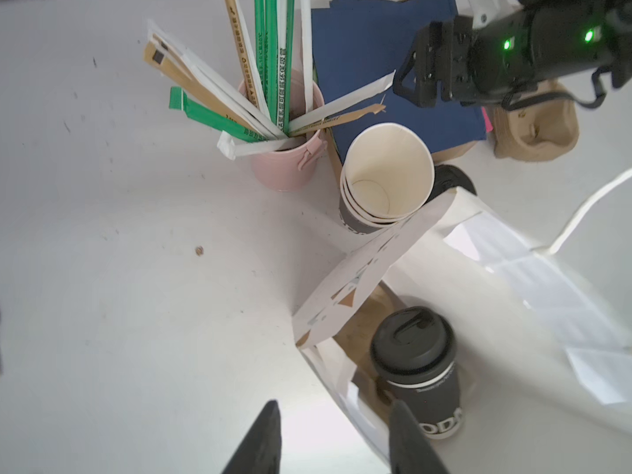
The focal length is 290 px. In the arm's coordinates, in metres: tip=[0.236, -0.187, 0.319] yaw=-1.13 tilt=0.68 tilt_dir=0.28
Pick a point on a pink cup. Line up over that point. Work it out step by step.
Pink cup: at (283, 169)
Where the gripper would land: (289, 332)
Offset right in the picture ≈ -0.012 m
Offset up in the picture ≈ 0.181 m
Picture right, in the arm's axes = (cos(yaw), sin(yaw)) = (cos(-1.13), sin(-1.13)) = (0.427, -0.904)
Picture up, in the arm's axes = (-sin(yaw), cos(yaw)) = (0.904, 0.427)
Move = offset right × picture right + offset up × picture up = -0.012 × (0.427, -0.904) + 0.181 × (0.904, 0.427) = (0.159, 0.088) m
Target = tip + move = (0.236, -0.187) + (0.159, 0.088) = (0.395, -0.099) m
Length of the move = √(0.159² + 0.088²) = 0.182 m
Lined up to begin with (within 0.02 m)? 0.182 ≥ 0.02, so no
